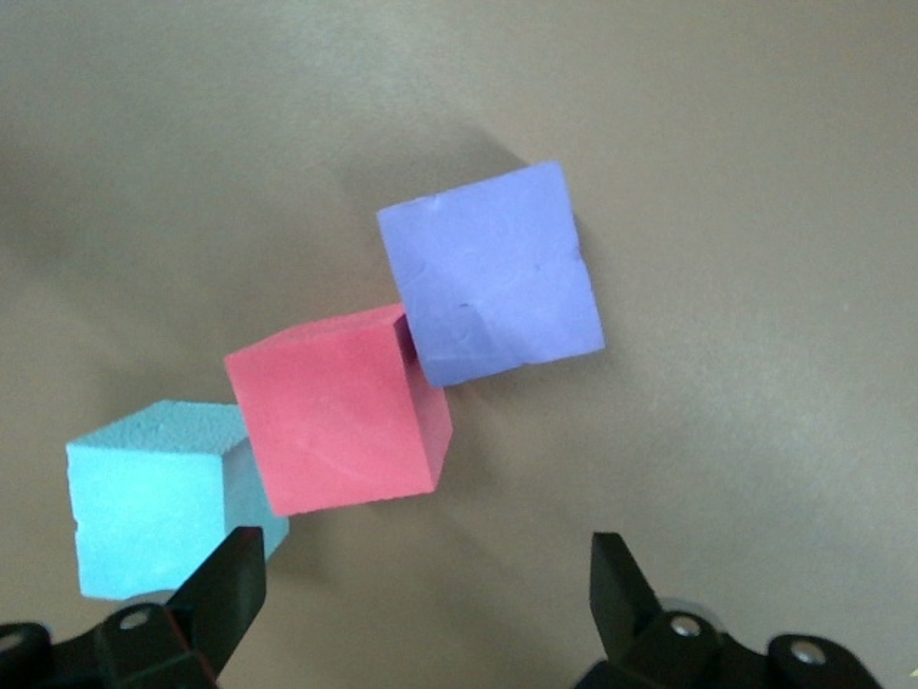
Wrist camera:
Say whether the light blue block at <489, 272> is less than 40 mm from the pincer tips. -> no
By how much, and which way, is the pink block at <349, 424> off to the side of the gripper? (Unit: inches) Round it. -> 1 in to the left
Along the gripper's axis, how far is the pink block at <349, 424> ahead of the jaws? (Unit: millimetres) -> 24 mm
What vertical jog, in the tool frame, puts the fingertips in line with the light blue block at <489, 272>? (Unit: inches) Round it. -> 3 in up
